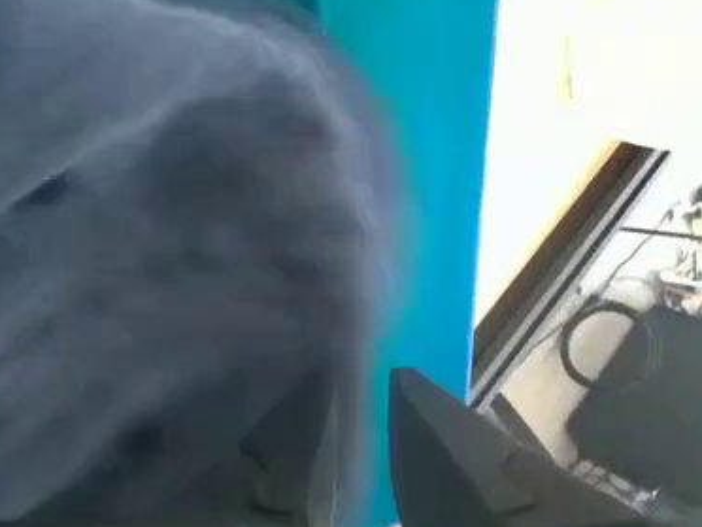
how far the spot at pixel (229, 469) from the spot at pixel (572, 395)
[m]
Approximately 2.165m.

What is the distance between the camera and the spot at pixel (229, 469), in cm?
Approximately 6.5cm.

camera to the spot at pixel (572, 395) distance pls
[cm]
Approximately 205.6cm.

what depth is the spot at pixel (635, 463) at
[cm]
Approximately 194.6cm.

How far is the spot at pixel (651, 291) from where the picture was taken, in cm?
Approximately 225.6cm.

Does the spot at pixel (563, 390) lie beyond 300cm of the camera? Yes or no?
No.

